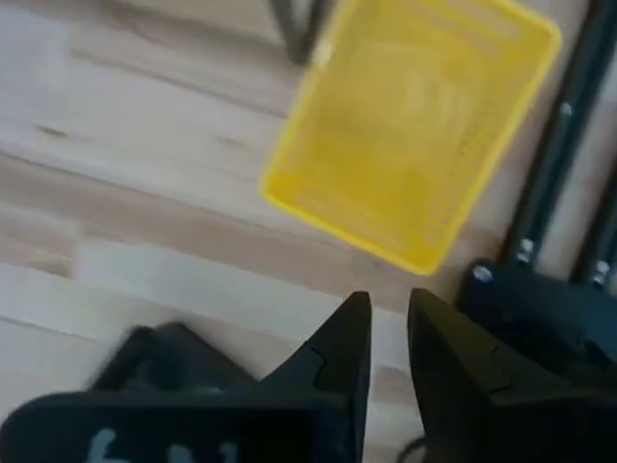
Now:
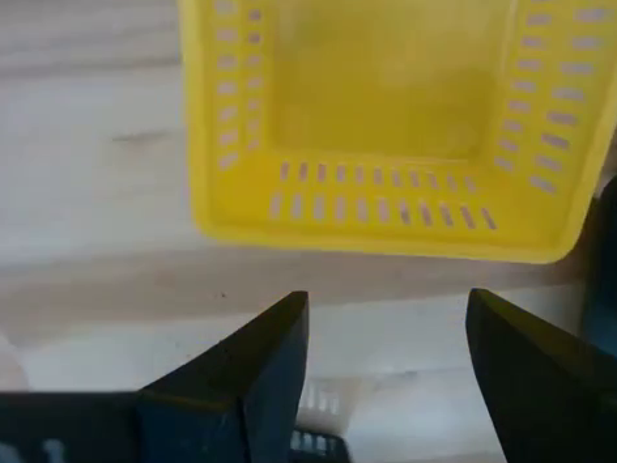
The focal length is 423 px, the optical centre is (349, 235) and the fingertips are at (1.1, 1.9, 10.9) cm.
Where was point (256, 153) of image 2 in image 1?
[296, 176]
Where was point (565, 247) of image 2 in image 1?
[427, 271]
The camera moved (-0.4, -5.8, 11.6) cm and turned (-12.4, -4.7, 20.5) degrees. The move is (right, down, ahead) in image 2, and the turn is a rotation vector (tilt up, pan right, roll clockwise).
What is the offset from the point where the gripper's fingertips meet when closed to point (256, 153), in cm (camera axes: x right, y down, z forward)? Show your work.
In image 1: (296, 176)
Lens distortion: small
Corrected for the turn = (296, 176) rotated by (12.4, 4.7, -20.5) degrees = (294, 99)
Disparity in y = 99 − 153 = -54 px
Pixels from centre = 99 − 235 = -136 px
Depth = (focal length × move down − pixels from centre × move ahead) / disparity = (423 × (-5.8) − (-136) × 11.6) / (-54) = (-2453.4 − (-1577.6)) / (-54) = -875.8 / (-54) = 16.2 cm
Right of the camera = (x − centre x) × depth / focal length = (256 − 349) × 16.2 / 423 = -3.6 cm
Down from the camera = (y − centre y) × depth / focal length = (153 − 235) × 16.2 / 423 = -3.1 cm
From the fingertips = (right, down, depth) − fingertips = (-3.6, -3.1, 16.2) − (1.1, 1.9, 10.9) = (-4.7, -5.0, 5.3) cm
Between the fingers? no
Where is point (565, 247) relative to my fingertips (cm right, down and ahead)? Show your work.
In image 1: (427, 271)
Lens distortion: small
Corrected for the turn = (427, 271) rotated by (12.4, 4.7, -20.5) degrees = (456, 144)
Disparity in x = 456 − 565 = -109 px
Pixels from centre = 456 − 349 = 107 px
Depth = (focal length × move right − pixels from centre × move ahead) / disparity = (423 × (-0.4) − 107 × 11.6) / (-109) = (-169.2 − 1241.2) / (-109) = -1410.4 / (-109) = 12.9 cm
Right of the camera = (x − centre x) × depth / focal length = (565 − 349) × 12.9 / 423 = 6.6 cm
Down from the camera = (y − centre y) × depth / focal length = (247 − 235) × 12.9 / 423 = 0.4 cm
From the fingertips = (right, down, depth) − fingertips = (6.6, 0.4, 12.9) − (1.1, 1.9, 10.9) = (5.5, -1.5, 2.0) cm
Between the fingers? no
